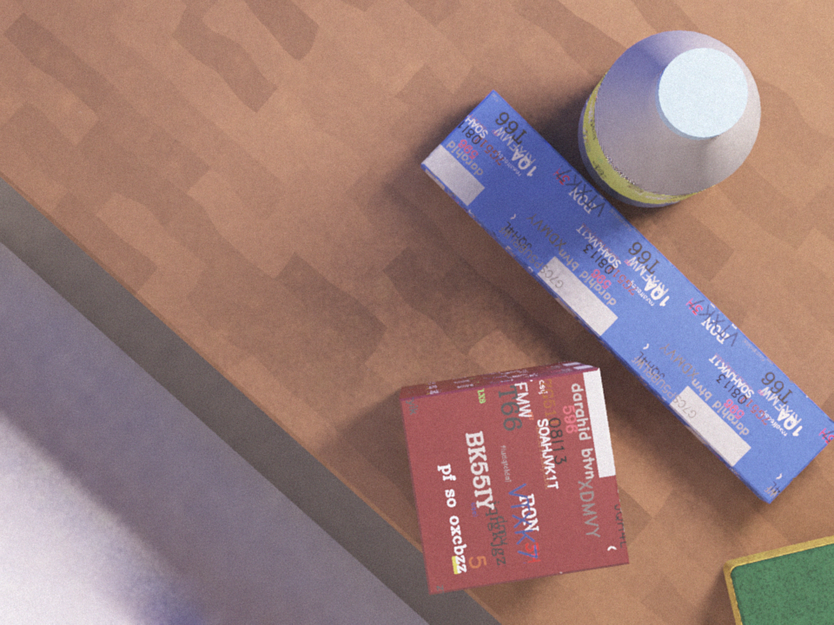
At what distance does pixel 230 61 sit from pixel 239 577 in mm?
370

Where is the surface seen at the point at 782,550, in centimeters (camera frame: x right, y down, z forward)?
(14.9, 9.7, 123.1)

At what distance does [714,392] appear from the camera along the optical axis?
3.973ft

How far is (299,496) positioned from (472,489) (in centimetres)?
113.3

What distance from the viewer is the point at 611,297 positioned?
1.211m

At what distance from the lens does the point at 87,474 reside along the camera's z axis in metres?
1.418

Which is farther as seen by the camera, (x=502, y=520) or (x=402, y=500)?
(x=402, y=500)

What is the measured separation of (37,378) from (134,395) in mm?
343

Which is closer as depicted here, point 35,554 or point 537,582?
point 35,554

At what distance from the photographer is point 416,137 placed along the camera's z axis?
49.08 inches

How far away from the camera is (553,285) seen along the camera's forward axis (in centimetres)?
121.1

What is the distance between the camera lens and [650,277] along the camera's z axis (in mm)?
1211

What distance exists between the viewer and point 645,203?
1.214 meters

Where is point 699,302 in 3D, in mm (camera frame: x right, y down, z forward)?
(114, -4, 1211)

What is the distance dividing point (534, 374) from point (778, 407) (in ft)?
0.496

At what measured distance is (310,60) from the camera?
4.090ft

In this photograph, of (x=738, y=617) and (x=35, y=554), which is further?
(x=738, y=617)
